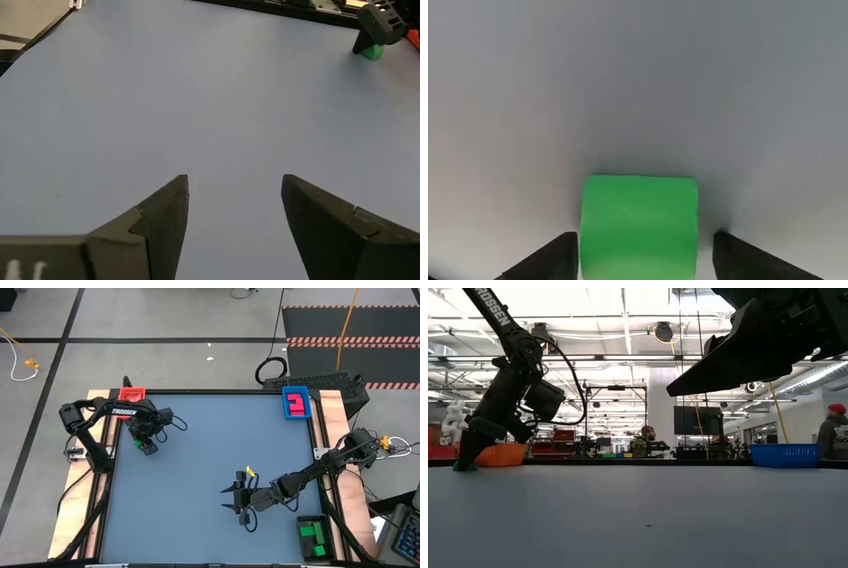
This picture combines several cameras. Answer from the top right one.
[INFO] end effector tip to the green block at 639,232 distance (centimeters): 2
